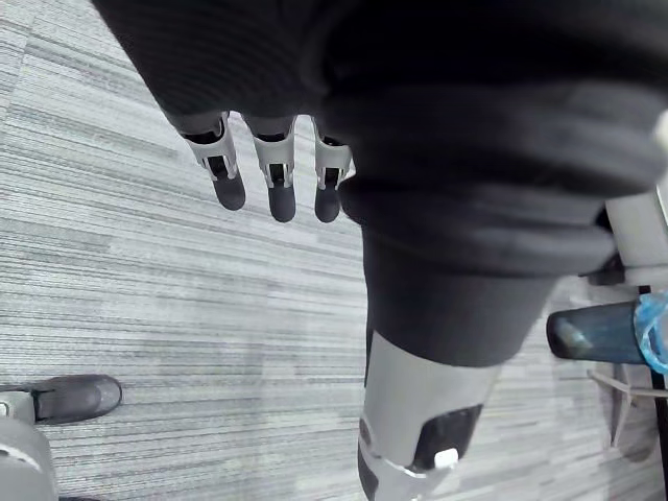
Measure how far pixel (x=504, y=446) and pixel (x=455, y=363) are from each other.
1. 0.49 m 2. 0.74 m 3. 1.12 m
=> 3. 1.12 m
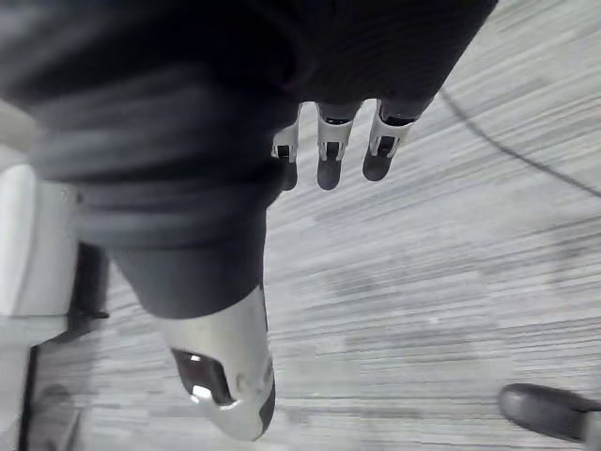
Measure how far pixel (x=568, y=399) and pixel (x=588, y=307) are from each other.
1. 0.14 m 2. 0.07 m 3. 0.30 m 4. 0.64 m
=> 1. 0.14 m
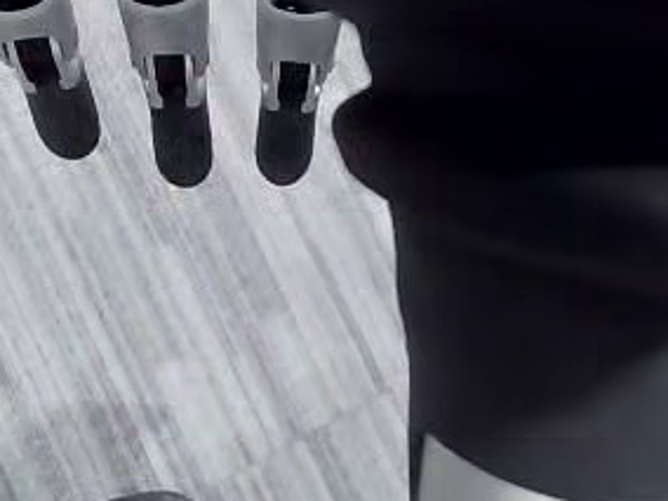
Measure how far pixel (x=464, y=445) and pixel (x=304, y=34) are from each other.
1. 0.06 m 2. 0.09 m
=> 2. 0.09 m
